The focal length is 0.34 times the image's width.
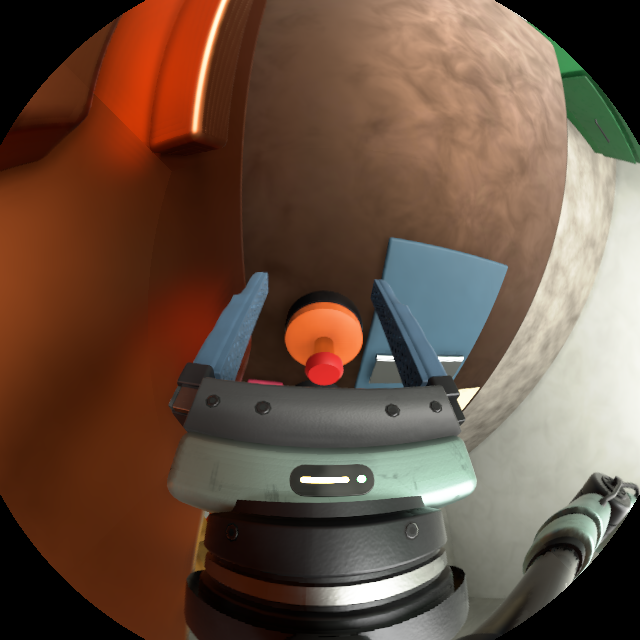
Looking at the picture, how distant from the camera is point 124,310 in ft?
0.212

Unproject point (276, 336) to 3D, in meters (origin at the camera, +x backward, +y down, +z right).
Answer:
(-0.341, 0.026, -0.069)

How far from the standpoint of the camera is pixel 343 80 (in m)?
0.142

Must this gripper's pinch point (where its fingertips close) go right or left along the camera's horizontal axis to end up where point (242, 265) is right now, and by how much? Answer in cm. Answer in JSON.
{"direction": "left", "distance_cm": 8.4}

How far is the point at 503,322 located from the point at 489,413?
9.355ft

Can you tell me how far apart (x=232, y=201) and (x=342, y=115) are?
16.3cm

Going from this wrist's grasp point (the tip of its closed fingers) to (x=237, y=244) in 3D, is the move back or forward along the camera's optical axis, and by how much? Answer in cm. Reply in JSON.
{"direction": "forward", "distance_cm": 2.7}

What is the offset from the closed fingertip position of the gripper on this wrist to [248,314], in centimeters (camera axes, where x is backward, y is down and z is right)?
(5.2, 2.4, -3.9)

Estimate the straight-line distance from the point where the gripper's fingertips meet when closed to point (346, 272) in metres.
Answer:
0.126

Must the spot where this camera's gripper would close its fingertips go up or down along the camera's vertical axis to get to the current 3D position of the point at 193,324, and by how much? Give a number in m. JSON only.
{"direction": "down", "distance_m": 0.030}

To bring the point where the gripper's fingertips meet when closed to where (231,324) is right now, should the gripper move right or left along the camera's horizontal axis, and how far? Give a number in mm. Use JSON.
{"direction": "left", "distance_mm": 44}

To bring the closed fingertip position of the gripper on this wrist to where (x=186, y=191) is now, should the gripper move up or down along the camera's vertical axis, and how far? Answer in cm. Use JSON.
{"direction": "up", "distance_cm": 4.7}

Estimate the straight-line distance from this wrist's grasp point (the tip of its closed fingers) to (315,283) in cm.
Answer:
12.7

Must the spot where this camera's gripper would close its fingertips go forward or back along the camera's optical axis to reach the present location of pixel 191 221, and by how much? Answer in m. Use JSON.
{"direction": "back", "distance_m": 0.058}

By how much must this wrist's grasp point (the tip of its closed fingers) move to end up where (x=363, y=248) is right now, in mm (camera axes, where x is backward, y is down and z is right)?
(-97, -63, 54)

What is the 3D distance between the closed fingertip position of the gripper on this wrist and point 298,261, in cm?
12.1

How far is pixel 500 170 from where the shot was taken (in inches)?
7.16

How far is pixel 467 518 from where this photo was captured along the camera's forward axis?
7.240 ft

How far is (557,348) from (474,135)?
9.963 ft

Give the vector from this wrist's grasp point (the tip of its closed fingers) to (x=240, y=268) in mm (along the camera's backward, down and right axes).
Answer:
(-45, -26, -82)
